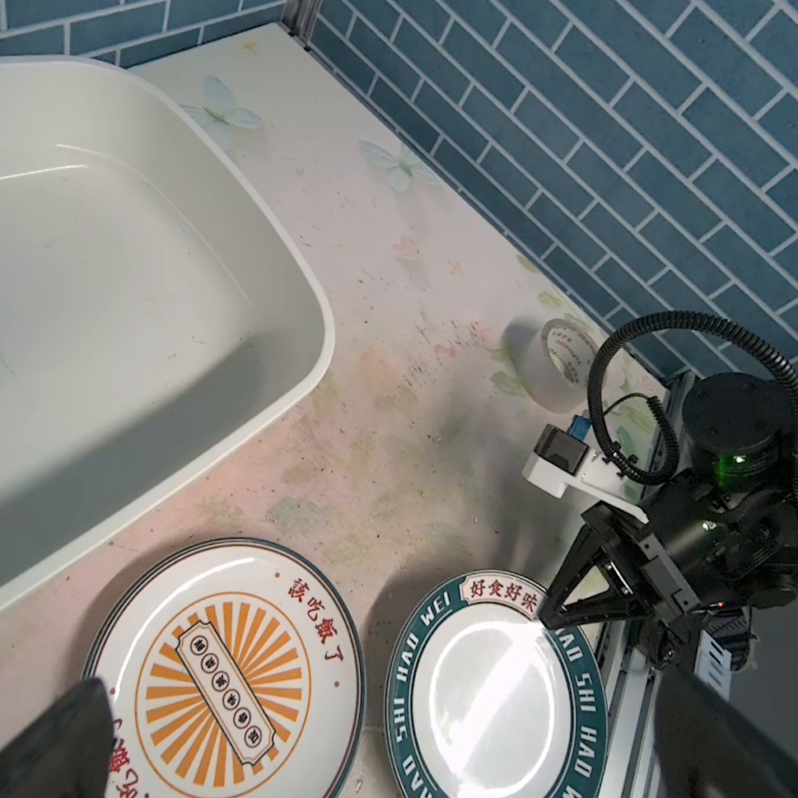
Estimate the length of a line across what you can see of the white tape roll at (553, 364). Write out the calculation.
True size ≈ 9.9 cm
Edges: (532, 396), (589, 336)
Size in the image = √((589 - 532)² + (396 - 336)²) = 83 px
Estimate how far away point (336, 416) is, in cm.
49.9
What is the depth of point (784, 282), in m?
0.662
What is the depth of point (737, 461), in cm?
35.5
